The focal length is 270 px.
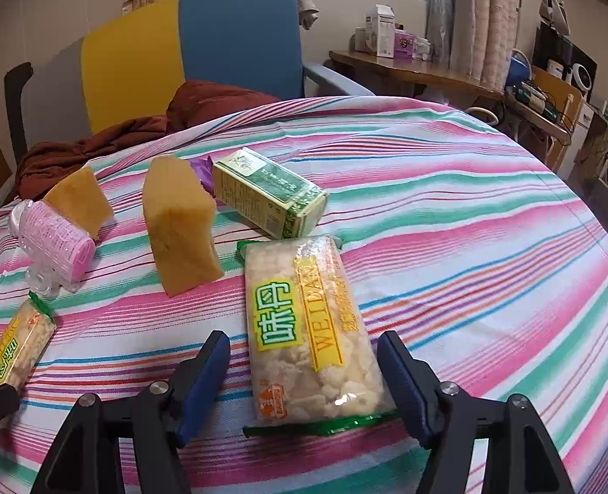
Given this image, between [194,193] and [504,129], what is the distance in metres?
1.584

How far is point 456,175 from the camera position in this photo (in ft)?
0.740

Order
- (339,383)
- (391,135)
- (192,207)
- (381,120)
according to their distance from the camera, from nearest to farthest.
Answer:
(339,383), (192,207), (391,135), (381,120)

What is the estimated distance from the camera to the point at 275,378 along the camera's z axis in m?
0.091

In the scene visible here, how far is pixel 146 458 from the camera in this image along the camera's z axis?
0.133 ft

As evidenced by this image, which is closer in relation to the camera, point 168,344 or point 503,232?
point 168,344

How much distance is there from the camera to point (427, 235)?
0.549 ft

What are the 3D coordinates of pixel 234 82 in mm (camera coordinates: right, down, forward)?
(-211, -509, 688)

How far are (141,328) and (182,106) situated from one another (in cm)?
49.5

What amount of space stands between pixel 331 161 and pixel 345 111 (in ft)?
0.456

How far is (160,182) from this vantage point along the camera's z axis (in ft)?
0.396

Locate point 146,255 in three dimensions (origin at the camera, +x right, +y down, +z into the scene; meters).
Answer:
(-0.110, 0.004, 0.163)

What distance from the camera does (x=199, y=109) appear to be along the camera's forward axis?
17.08 inches

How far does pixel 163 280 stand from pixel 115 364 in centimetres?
5.6

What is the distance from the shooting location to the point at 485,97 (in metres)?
0.687

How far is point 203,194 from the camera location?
0.381ft

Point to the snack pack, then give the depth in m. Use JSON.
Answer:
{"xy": [312, 332], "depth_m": 0.103}

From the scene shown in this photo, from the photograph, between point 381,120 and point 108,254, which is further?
point 381,120
